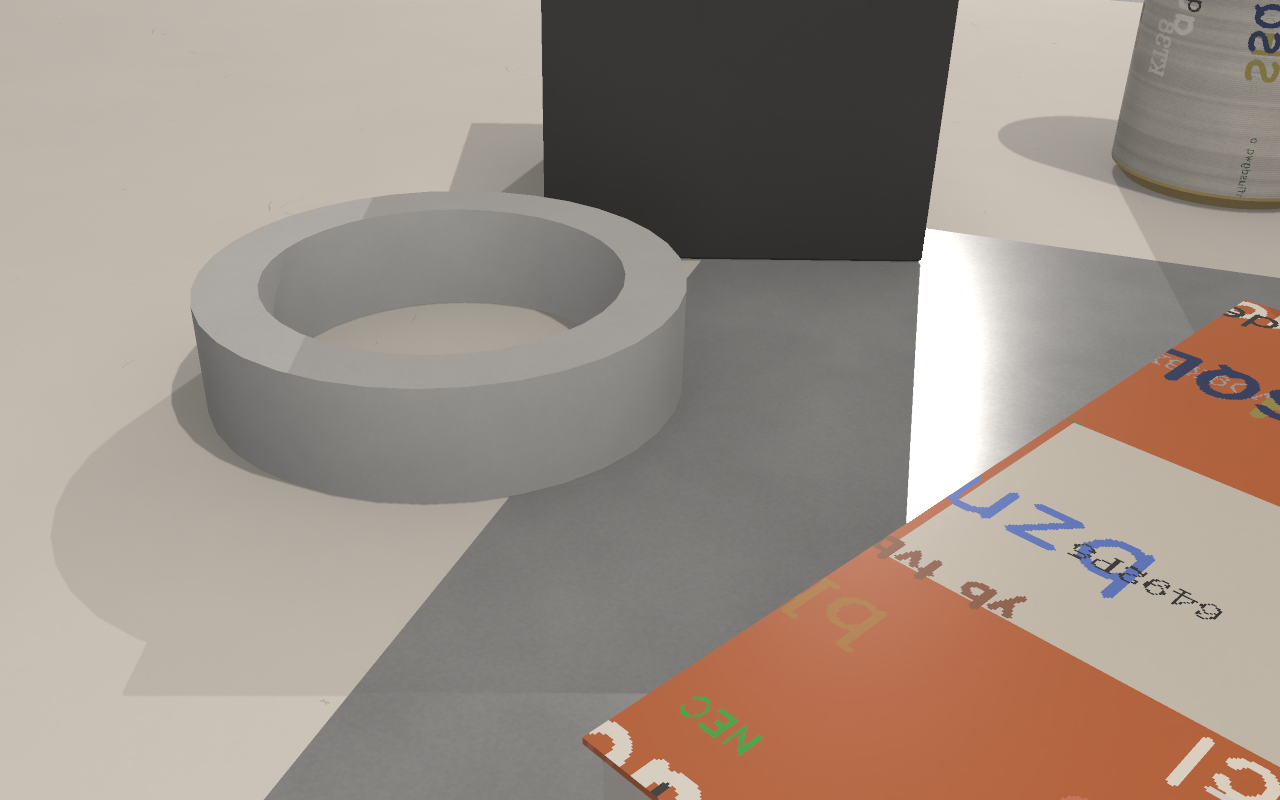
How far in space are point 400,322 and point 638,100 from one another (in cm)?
8.2

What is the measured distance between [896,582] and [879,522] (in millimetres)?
57

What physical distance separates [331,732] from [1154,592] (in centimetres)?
11.6

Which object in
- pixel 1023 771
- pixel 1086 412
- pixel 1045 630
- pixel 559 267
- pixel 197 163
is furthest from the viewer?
pixel 197 163

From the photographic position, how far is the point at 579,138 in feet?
1.03

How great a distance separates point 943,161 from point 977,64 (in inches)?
5.58

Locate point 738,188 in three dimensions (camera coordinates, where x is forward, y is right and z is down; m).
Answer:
(0.321, 0.026, -0.055)

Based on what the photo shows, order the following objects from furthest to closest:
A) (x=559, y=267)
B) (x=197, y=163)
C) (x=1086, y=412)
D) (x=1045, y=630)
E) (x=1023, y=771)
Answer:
(x=197, y=163) → (x=559, y=267) → (x=1086, y=412) → (x=1045, y=630) → (x=1023, y=771)

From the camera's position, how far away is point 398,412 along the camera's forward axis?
0.22 m

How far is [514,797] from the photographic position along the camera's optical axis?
16.5 centimetres

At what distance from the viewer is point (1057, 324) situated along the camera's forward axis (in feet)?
0.98

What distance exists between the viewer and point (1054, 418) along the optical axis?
25.9cm

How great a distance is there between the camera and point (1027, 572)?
0.17 meters

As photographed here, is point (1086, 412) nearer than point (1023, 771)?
No

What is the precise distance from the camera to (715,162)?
1.041 feet

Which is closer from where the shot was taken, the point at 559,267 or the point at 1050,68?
the point at 559,267

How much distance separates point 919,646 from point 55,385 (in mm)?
195

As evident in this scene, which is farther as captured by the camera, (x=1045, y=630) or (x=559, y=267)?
(x=559, y=267)

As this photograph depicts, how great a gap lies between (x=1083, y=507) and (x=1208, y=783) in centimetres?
5.5

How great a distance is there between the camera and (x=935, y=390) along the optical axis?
0.27 meters

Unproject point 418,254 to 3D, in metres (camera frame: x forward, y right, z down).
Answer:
(0.295, -0.053, -0.035)

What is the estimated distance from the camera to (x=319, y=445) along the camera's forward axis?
223 mm

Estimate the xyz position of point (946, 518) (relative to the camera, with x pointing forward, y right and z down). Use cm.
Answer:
(18.2, 4.5, 1.8)
